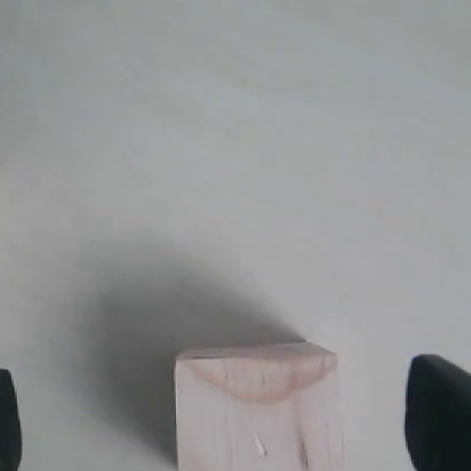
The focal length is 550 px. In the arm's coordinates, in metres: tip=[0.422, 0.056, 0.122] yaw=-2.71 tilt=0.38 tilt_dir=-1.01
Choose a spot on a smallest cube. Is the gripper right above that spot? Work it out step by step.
Smallest cube: at (260, 433)
Where the gripper would land: (215, 323)
Error right in the picture: about 0.018 m
Error up in the picture: about -0.031 m
Picture right, in the arm's axes = (cos(yaw), sin(yaw)) = (cos(-2.71), sin(-2.71)) = (-0.908, -0.418)
Picture up, in the arm's axes = (-sin(yaw), cos(yaw)) = (0.418, -0.908)
Move = error right * picture right + error up * picture up = 0.018 * (-0.908, -0.418) + (-0.031) * (0.418, -0.908) = (-0.029, 0.021) m
New position = tip + move = (0.422, 0.056) + (-0.029, 0.021) = (0.393, 0.077) m
Length of the move = sqrt((-0.029)^2 + 0.021^2) = 0.036 m
Lined up (within 0.02 m)? 0.036 >= 0.02, so no
